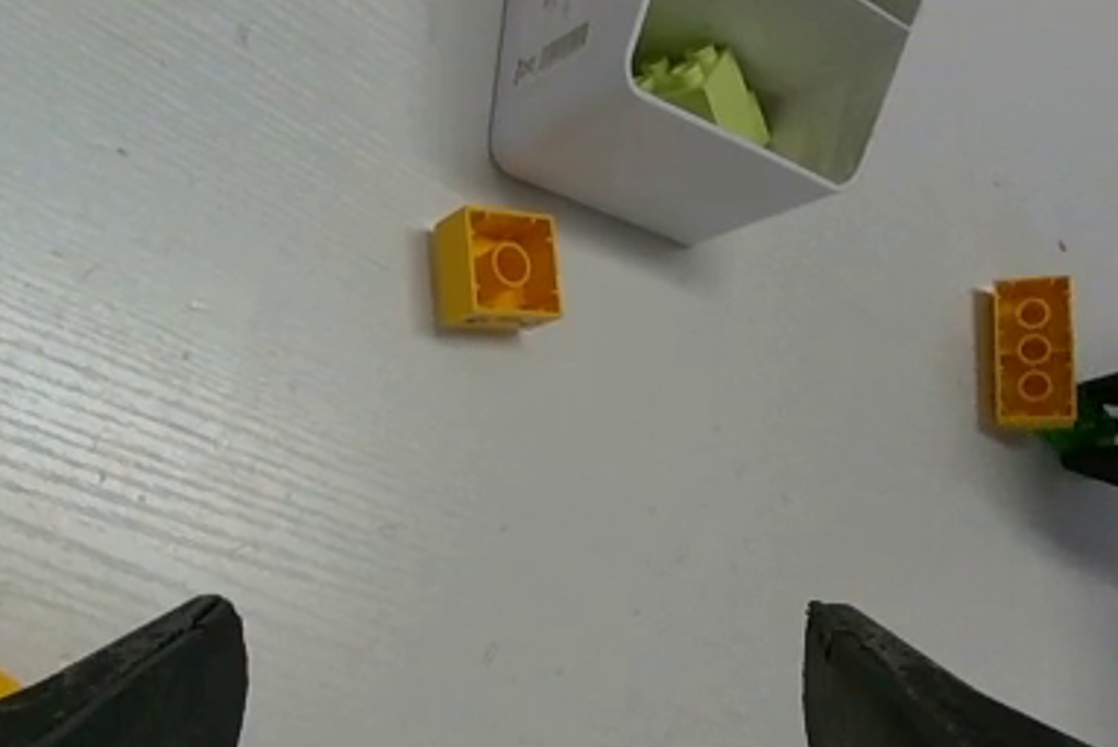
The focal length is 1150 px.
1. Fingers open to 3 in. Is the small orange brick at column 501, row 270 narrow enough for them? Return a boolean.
True
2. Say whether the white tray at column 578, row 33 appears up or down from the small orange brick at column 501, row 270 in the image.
up
